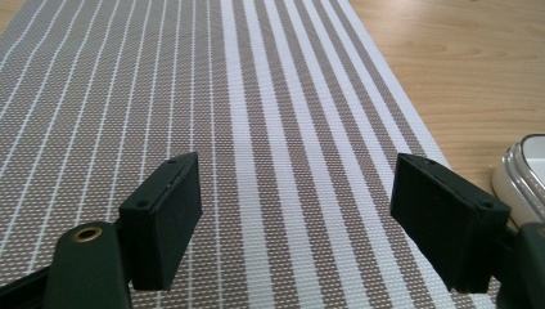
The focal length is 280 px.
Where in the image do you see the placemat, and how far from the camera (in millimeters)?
[212, 110], 183 millimeters

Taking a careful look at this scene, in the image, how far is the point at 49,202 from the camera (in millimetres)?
130

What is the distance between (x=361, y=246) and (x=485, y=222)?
0.293 feet

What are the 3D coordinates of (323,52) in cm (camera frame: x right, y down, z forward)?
(4.6, -9.2, 25.1)

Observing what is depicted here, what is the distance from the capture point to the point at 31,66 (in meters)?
0.176

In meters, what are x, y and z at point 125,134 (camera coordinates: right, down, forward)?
(-0.085, -0.012, 0.159)

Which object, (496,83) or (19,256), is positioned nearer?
(19,256)

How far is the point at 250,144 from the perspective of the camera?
0.565ft

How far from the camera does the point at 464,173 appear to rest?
0.640ft

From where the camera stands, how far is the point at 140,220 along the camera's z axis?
63 millimetres

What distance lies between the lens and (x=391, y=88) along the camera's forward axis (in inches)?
9.36

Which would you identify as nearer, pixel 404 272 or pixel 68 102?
pixel 404 272

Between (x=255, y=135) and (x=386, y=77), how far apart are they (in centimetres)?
14.2

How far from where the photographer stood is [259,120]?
18.6 cm

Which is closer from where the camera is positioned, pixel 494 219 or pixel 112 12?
pixel 494 219

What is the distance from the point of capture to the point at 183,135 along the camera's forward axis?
16.7 centimetres

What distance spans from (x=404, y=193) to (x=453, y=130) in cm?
16.7

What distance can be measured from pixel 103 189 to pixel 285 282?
10.0 cm
